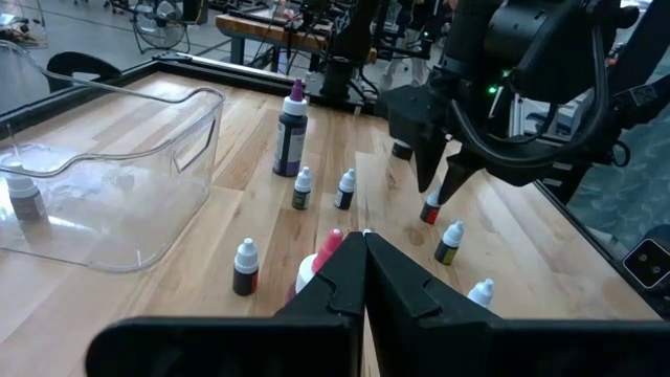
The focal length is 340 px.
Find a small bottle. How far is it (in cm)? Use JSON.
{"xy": [447, 247], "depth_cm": 33.6}
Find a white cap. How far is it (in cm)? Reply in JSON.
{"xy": [247, 250], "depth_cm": 24.7}
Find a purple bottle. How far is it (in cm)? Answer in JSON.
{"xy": [291, 127], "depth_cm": 39.8}
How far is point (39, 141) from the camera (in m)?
0.385
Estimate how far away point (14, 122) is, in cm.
39.6
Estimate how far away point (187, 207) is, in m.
0.337
